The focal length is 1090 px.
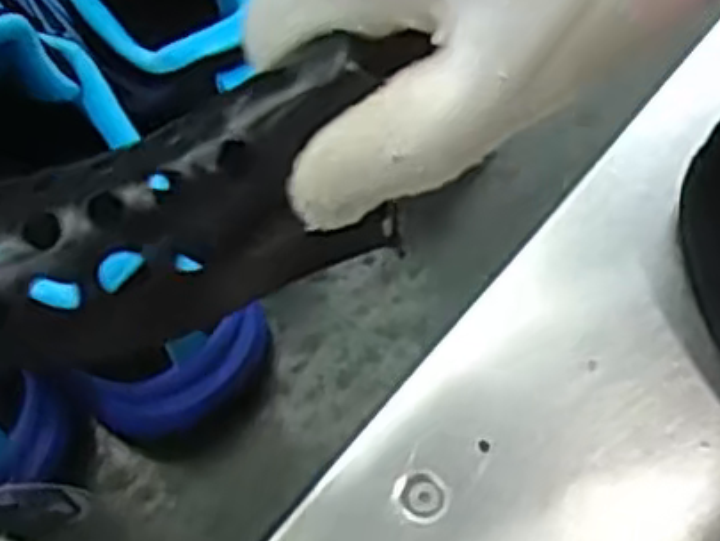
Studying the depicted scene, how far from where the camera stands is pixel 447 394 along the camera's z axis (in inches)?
16.14

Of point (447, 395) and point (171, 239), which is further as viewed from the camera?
point (447, 395)

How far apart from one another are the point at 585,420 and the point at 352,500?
0.298 ft

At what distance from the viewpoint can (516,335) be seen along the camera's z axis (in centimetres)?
41.8

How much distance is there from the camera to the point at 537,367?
16.27 inches

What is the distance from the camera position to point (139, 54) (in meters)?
0.40

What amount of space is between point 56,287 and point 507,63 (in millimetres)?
109

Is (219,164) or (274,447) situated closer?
(219,164)

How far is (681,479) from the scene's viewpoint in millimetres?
394

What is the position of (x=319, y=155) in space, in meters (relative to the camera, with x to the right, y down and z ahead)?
(-0.009, -0.025, 0.234)

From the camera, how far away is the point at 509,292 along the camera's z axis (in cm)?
42.6

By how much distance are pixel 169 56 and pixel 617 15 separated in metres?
0.20

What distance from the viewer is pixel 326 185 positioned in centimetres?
23.4

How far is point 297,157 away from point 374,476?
0.625 feet

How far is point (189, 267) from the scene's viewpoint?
0.25 metres

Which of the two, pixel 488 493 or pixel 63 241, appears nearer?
pixel 63 241

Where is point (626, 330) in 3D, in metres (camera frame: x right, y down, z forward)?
(0.101, 0.023, 0.417)

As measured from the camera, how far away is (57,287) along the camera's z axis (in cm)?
24.0

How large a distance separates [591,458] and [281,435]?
0.12 m

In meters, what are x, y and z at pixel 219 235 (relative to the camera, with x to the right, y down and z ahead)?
(-0.032, -0.008, 0.246)

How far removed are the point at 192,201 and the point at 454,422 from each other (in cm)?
19.6
